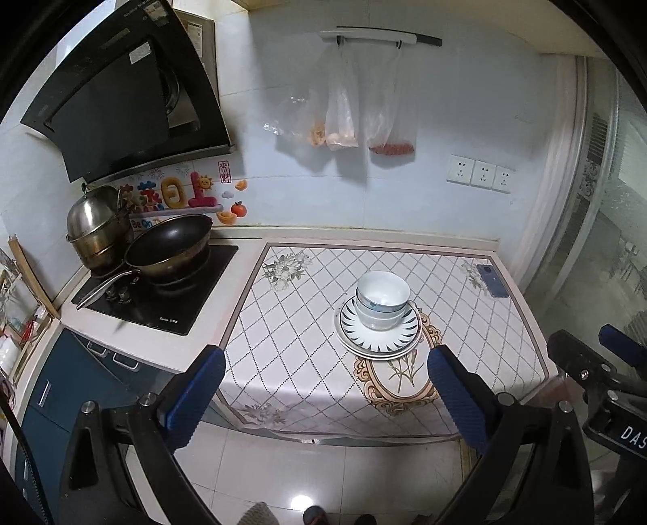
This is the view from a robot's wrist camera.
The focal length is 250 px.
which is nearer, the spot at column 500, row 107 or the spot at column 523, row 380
The spot at column 523, row 380
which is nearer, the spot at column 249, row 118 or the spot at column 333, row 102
The spot at column 333, row 102
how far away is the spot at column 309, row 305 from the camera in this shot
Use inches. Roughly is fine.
Approx. 26 inches
